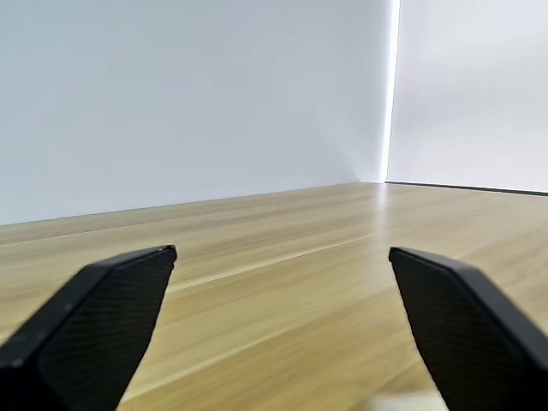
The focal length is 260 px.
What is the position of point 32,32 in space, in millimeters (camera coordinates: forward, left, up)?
(428, 421, 326)

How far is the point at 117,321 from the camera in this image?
6.4 cm

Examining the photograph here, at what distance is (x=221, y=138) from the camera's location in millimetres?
616

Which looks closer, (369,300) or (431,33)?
(369,300)

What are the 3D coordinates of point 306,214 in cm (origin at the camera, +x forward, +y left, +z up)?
(50.5, -5.3, 1.8)

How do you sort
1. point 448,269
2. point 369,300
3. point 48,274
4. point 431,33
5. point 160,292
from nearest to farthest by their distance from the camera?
point 448,269 → point 160,292 → point 369,300 → point 48,274 → point 431,33

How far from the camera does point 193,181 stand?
2.009ft

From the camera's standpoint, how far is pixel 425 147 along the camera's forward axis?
0.811 m

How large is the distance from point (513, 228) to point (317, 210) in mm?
308

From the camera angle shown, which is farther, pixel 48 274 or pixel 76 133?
pixel 76 133

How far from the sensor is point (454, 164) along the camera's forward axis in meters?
0.761

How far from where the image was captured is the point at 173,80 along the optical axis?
539 mm

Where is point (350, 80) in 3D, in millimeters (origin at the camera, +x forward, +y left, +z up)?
(751, -207, 416)

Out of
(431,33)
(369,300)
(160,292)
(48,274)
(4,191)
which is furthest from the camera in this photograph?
(431,33)

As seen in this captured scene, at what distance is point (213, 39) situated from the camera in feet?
1.804

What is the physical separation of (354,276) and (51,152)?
57.9cm

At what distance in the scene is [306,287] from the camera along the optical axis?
25.8cm

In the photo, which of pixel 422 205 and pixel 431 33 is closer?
pixel 422 205

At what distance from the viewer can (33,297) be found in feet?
0.833

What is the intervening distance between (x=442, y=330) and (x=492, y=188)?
84.2cm

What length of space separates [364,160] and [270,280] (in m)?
0.706

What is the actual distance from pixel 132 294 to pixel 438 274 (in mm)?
81

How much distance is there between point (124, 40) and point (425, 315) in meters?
0.646
